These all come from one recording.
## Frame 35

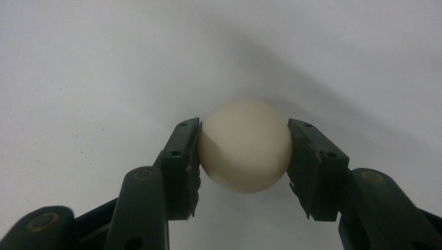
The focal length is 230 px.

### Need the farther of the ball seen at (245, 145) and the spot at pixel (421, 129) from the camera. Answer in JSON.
{"answer": "spot at pixel (421, 129)"}

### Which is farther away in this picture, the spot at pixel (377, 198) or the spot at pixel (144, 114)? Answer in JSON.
{"answer": "spot at pixel (144, 114)"}

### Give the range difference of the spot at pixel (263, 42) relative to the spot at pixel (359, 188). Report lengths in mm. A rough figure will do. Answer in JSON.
{"answer_mm": 79}

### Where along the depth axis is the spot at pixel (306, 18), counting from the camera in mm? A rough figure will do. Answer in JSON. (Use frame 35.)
{"answer_mm": 140}

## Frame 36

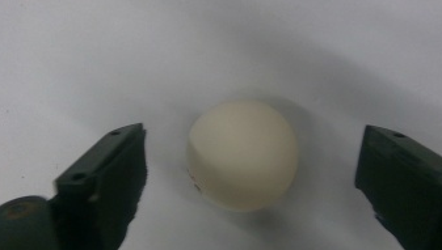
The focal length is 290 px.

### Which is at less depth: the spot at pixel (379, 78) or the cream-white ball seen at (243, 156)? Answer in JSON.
{"answer": "cream-white ball seen at (243, 156)"}

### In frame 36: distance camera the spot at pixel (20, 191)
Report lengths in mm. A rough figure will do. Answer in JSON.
{"answer_mm": 128}

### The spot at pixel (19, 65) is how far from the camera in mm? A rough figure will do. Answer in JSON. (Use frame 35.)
{"answer_mm": 137}

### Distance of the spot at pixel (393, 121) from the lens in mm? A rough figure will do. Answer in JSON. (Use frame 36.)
{"answer_mm": 125}

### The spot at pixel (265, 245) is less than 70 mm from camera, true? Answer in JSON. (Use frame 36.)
{"answer": false}

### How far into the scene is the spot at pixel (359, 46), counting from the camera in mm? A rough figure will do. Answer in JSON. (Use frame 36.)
{"answer_mm": 127}

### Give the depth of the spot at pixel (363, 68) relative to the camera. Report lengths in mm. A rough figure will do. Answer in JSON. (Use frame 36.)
{"answer_mm": 127}

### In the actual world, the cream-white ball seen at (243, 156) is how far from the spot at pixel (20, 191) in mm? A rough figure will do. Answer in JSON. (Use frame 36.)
{"answer_mm": 107}

